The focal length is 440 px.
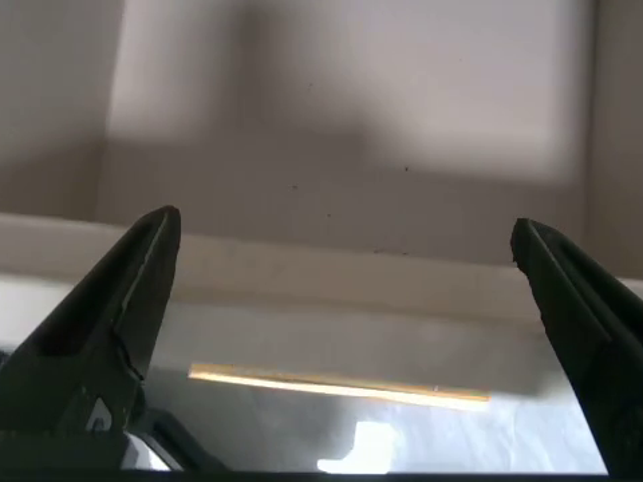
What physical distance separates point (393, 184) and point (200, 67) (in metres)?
0.158

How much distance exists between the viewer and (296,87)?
0.310m

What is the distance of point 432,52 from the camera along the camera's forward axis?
1.015 ft

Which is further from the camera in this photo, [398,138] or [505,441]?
[505,441]

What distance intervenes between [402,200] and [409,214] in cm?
1.2

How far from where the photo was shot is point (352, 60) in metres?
0.310

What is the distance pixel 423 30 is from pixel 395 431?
0.506 meters

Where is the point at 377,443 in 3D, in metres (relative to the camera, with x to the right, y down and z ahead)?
(0.076, 0.279, 0.601)

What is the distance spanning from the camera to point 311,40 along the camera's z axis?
1.019ft

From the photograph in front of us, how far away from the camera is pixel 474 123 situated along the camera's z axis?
307 mm

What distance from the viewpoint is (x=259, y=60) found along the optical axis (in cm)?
31.1

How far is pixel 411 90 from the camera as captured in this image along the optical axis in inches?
12.17

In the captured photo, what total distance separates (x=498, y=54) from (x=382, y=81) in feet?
0.275

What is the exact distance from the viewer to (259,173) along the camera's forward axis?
30.2 cm

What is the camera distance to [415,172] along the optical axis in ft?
0.994

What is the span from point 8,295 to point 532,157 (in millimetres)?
303

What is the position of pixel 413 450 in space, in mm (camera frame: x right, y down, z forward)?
(125, 286, 596)

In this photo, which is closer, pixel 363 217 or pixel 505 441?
pixel 363 217

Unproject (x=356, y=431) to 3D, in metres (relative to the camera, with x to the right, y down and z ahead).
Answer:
(0.048, 0.263, 0.602)

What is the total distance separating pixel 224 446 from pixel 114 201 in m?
0.447

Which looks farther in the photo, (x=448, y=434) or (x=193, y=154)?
(x=448, y=434)
